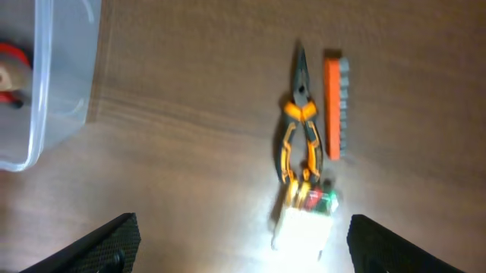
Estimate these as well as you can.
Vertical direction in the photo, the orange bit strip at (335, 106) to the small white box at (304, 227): down.
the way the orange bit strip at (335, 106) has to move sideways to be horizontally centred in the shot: left.
